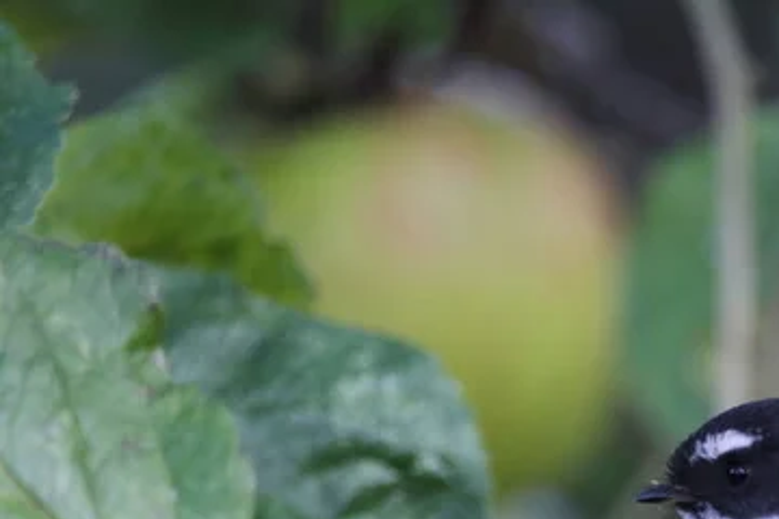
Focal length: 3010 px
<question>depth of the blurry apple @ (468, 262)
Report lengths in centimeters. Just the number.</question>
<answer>53.7</answer>
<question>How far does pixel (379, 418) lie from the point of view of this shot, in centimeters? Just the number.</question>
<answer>35.4</answer>
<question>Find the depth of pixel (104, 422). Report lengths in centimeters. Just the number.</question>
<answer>32.6</answer>
